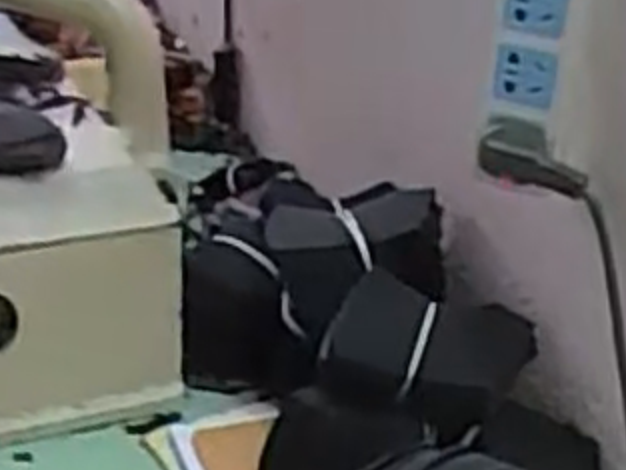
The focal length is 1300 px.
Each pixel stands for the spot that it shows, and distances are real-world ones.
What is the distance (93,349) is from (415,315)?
0.22 metres

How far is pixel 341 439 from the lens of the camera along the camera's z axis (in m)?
0.79

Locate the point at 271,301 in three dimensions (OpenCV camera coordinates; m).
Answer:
(-0.029, 0.046, 0.898)

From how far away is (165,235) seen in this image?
856 mm

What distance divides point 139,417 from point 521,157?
0.34 meters

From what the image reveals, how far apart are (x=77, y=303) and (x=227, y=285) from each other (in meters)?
0.11

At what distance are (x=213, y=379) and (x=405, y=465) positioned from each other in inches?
10.74

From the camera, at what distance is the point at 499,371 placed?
0.77 meters

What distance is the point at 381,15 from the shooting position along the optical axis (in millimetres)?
1100

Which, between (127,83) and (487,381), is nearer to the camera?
(487,381)

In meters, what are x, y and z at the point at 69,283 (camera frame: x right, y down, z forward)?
(-0.158, 0.031, 0.839)

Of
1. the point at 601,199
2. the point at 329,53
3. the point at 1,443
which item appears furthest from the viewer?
the point at 329,53

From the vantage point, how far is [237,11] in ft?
4.10

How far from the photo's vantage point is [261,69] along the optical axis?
1.15 m

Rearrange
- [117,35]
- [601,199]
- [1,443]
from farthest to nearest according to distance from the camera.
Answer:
[117,35] > [1,443] > [601,199]

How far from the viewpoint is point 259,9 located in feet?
3.63

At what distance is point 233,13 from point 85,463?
0.56 meters

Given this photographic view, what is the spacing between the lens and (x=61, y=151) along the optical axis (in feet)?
2.97

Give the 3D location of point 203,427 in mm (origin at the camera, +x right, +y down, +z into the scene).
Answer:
(-75, 131, 885)

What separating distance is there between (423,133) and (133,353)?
0.40m

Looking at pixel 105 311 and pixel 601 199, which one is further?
pixel 105 311

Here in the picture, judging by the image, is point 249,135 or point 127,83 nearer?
point 127,83

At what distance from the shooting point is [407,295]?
31.76 inches
